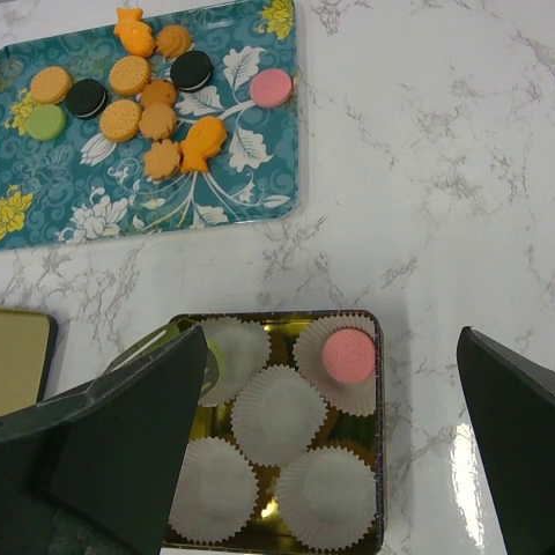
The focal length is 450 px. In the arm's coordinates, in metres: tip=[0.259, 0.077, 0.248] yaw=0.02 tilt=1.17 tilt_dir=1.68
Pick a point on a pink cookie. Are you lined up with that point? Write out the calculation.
Pink cookie: pixel (348, 353)
Spot straight below the gripper: (382, 384)
Gap right in the picture ≈ -0.029 m
Gap up in the picture ≈ 0.027 m
Picture right, in the arm's axes = (cos(yaw), sin(yaw)) = (cos(0.02), sin(0.02)) = (1.000, 0.020)
Picture up, in the arm's axes = (-sin(yaw), cos(yaw)) = (-0.020, 1.000)
Move = gap right × picture right + gap up × picture up = -0.029 × (1.000, 0.020) + 0.027 × (-0.020, 1.000) = (-0.030, 0.026) m
Target = tip + move = (0.259, 0.077) + (-0.030, 0.026) = (0.229, 0.103) m
Length of the move = √((-0.030)² + 0.026²) = 0.040 m
Lined up (within 0.02 m)? 0.040 ≥ 0.02, so no
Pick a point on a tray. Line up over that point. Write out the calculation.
Tray: pixel (75, 187)
Spot straight below the gripper: (382, 384)
Gap right in the picture ≈ -0.320 m
Gap up in the picture ≈ 0.210 m
Picture right, in the arm's axes = (cos(yaw), sin(yaw)) = (cos(0.02), sin(0.02)) = (1.000, 0.020)
Picture up, in the arm's axes = (-sin(yaw), cos(yaw)) = (-0.020, 1.000)
Move = gap right × picture right + gap up × picture up = -0.320 × (1.000, 0.020) + 0.210 × (-0.020, 1.000) = (-0.324, 0.204) m
Target = tip + move = (0.259, 0.077) + (-0.324, 0.204) = (-0.065, 0.281) m
Length of the move = √((-0.324)² + 0.204²) = 0.383 m
Lined up before moving (within 0.02 m)? 0.383 ≥ 0.02, so no
